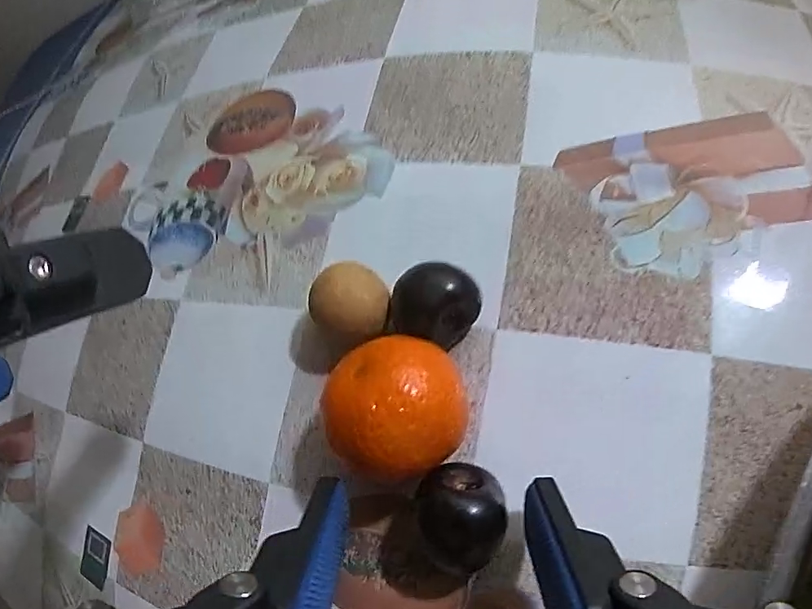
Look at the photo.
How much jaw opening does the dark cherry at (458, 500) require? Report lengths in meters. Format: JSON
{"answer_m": 0.022}
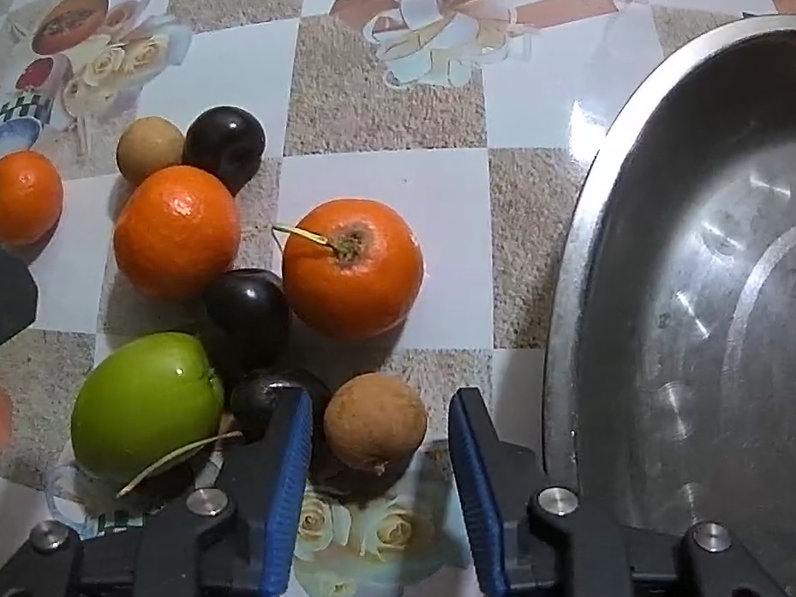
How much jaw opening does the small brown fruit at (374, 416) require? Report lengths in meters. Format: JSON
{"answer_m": 0.026}
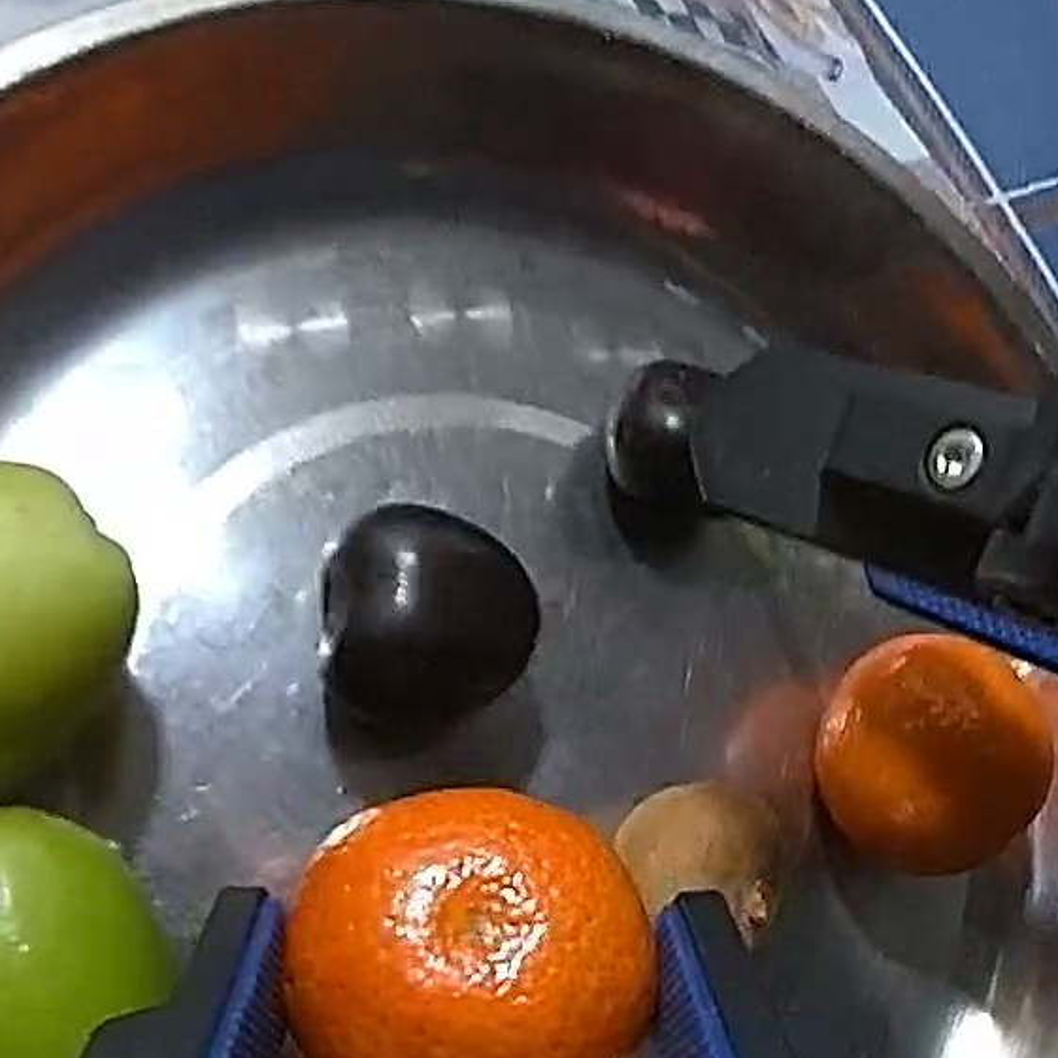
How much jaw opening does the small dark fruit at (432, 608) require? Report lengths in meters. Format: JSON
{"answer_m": 0.028}
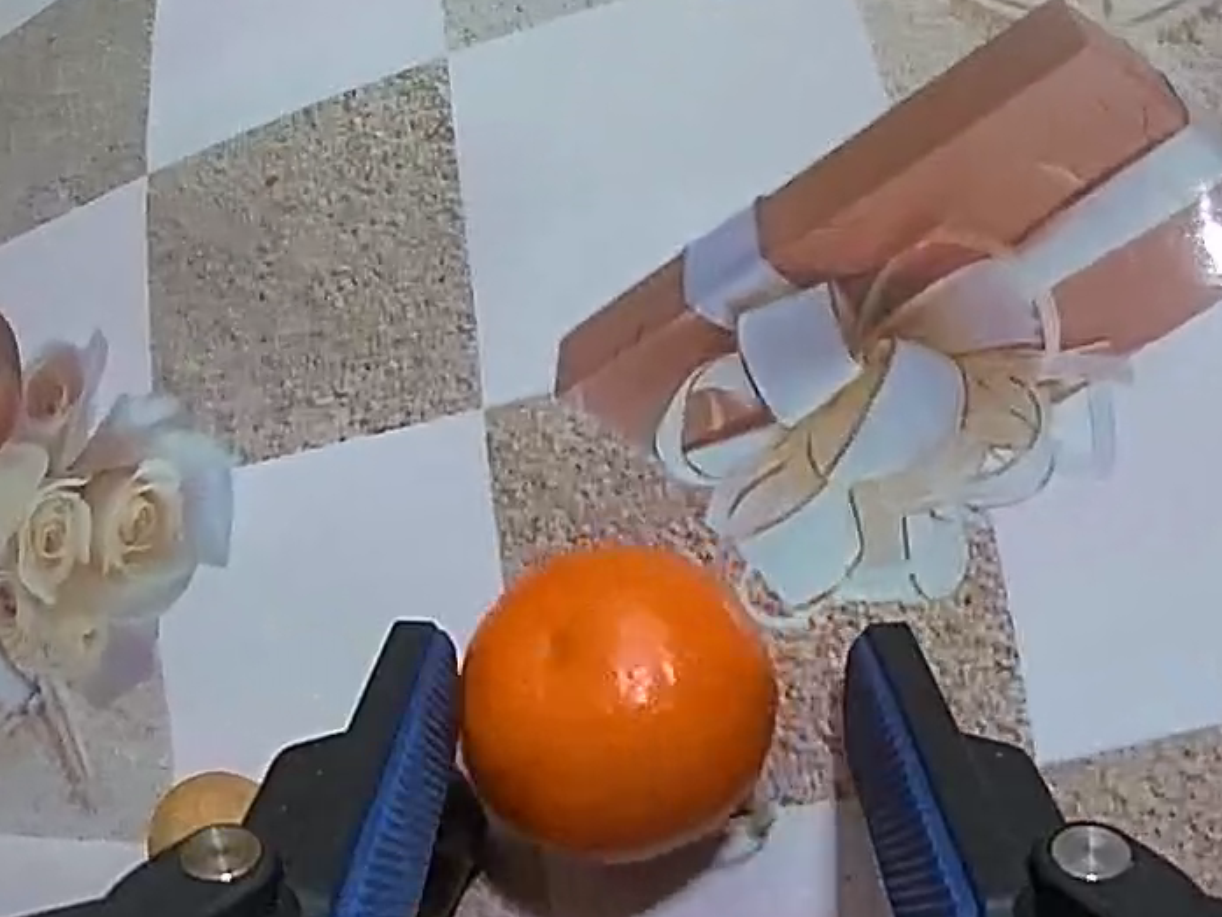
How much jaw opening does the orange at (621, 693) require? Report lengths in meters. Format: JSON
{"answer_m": 0.035}
